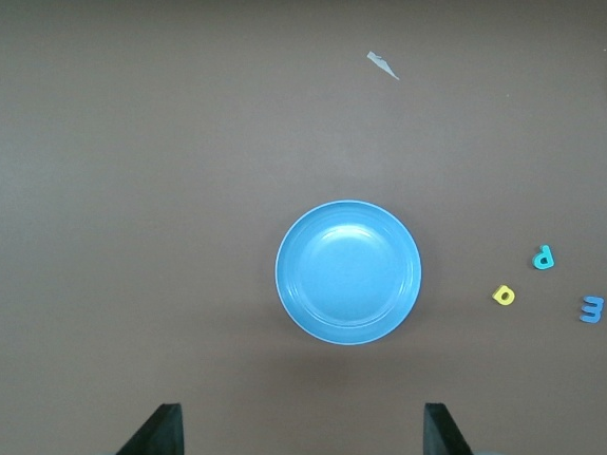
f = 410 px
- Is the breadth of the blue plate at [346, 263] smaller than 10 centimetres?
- No.
